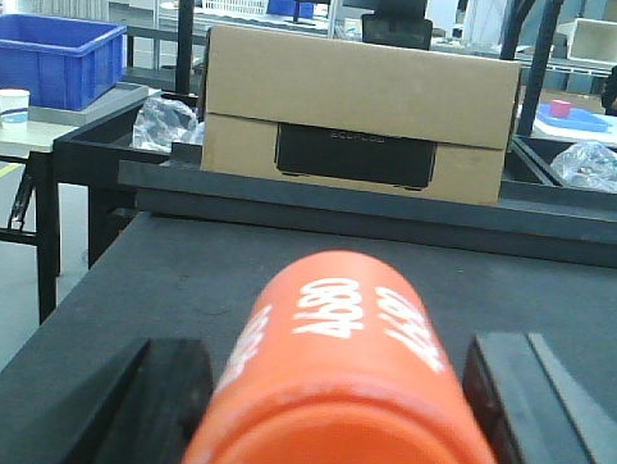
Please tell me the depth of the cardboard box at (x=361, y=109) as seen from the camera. around 917 mm
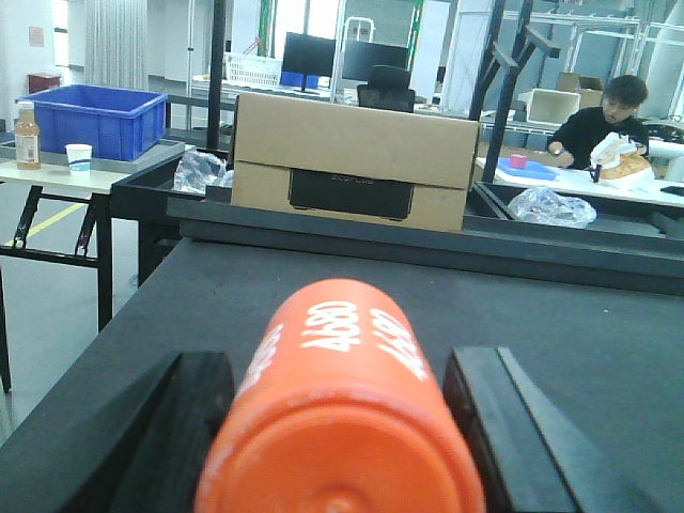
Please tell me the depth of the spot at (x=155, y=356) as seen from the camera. around 655 mm
